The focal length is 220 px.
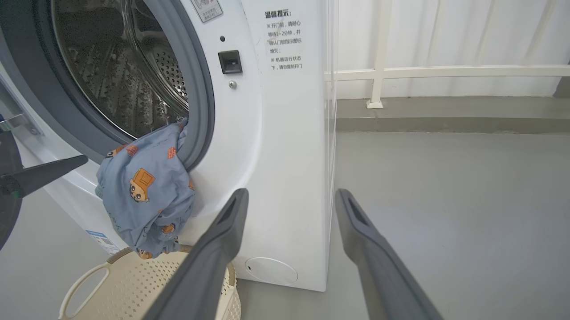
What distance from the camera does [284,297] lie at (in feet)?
1.461

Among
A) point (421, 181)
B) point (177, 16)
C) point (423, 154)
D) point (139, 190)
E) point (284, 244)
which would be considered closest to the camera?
point (177, 16)

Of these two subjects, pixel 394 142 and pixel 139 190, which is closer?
pixel 139 190

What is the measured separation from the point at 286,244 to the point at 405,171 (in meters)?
0.535

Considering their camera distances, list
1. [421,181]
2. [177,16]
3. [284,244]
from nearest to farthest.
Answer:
[177,16]
[284,244]
[421,181]

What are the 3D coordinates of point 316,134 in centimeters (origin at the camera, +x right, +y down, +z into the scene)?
(3.2, -2.5, 22.3)

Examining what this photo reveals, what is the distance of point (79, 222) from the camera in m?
0.468

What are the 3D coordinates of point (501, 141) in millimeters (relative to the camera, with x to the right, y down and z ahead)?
(787, -66, 762)

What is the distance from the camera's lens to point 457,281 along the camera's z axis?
42.0cm

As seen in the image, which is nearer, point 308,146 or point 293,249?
point 308,146

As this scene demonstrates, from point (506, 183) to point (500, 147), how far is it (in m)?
0.209

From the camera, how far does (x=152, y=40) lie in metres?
0.541

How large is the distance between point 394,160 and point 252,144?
2.114 ft

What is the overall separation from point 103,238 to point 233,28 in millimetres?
565

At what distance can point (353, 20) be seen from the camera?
0.802m

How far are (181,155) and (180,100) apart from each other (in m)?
0.384

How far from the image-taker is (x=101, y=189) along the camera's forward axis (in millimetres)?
325

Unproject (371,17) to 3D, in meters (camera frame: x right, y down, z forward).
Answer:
(0.314, -0.528, 0.785)

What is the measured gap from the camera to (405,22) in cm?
78.2

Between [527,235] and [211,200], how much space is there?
0.690m

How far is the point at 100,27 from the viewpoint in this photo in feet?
1.465

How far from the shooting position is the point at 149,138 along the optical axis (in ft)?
1.167

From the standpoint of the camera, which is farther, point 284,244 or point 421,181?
point 421,181
